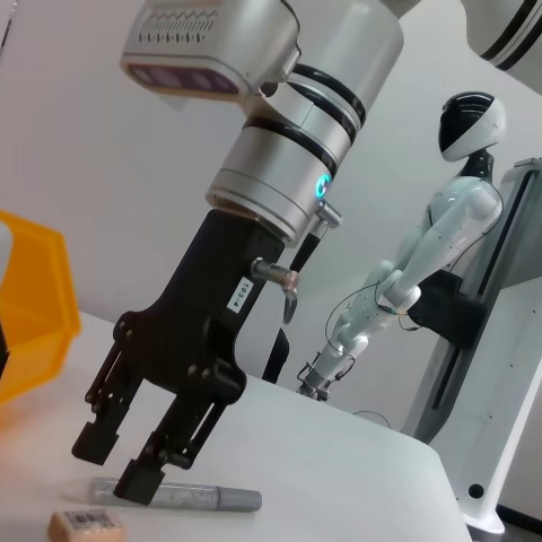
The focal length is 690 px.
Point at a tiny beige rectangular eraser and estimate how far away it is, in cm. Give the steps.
Position in the image: (82, 523)
Edge pixels: (49, 525), (121, 525)
Size in pixels = 121 - 49 = 72 px
Real size ≈ 3.6 cm
Depth = focal length · real size / size in pixels = 690 · 3.6 / 72 = 34.5 cm
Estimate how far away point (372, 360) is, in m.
2.54
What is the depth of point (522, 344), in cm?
193.4
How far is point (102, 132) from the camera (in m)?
0.78
